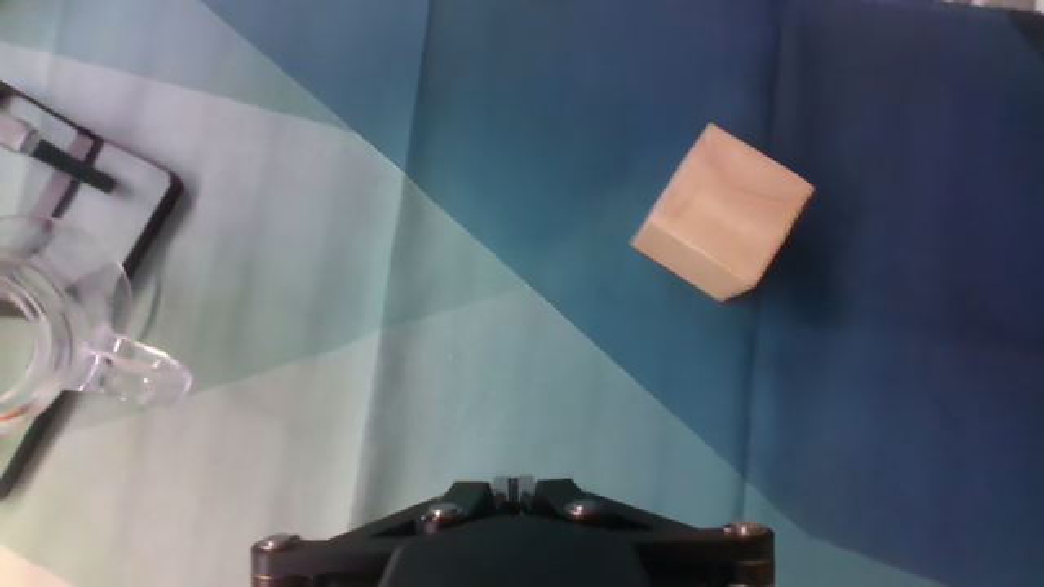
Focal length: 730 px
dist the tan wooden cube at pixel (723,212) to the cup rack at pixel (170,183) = 12 in
